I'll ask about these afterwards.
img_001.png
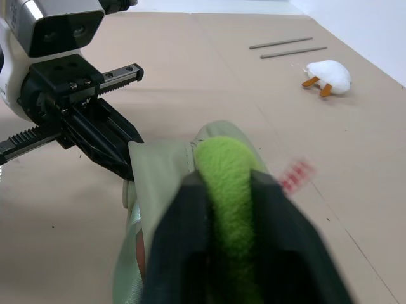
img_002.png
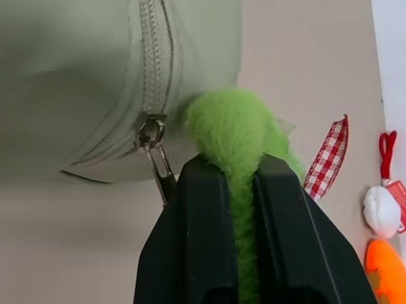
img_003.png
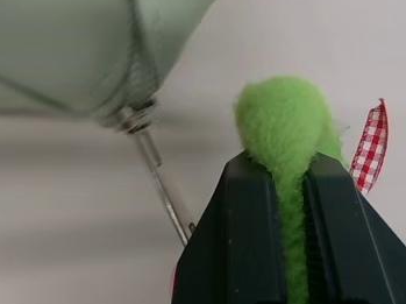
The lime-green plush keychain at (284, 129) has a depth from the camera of 84 mm.
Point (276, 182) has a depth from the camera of 79 mm.
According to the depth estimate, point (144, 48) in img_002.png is 87 mm from the camera.
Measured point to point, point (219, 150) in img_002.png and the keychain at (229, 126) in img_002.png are 5 mm apart.
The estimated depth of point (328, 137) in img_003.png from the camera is 90 mm.
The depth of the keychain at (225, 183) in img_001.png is 81 mm.
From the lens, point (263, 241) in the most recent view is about 66 mm away.
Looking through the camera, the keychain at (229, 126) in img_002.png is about 84 mm away.
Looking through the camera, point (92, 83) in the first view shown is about 171 mm away.
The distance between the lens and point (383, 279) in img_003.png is 62 mm.
